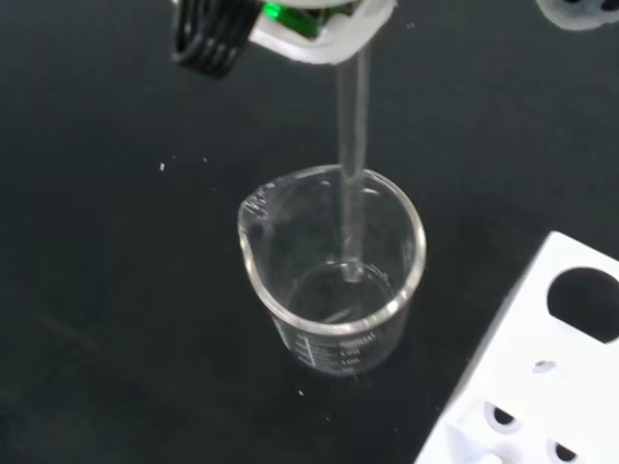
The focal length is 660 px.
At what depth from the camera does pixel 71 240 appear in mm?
365

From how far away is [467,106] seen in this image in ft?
1.232

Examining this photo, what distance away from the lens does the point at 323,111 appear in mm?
383

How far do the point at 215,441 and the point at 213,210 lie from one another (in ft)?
0.397

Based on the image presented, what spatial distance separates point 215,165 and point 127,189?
0.167ft

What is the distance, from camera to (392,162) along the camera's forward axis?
0.366 metres

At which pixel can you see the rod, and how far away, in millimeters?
(352, 173), 258 millimeters

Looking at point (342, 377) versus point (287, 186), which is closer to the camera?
point (287, 186)

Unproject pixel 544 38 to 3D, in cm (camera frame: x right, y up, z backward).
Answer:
(13.7, 11.3, -38.9)

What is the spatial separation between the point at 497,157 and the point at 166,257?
0.186 meters

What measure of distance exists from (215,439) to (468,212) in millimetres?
171

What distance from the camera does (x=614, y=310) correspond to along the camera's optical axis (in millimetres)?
323

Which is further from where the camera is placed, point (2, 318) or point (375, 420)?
point (2, 318)

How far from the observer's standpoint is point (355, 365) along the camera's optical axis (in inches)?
11.71

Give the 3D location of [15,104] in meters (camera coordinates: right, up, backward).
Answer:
(-0.176, 0.077, -0.405)

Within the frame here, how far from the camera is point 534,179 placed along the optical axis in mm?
354

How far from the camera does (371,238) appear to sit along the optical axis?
308 mm

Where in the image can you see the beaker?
[331, 270]
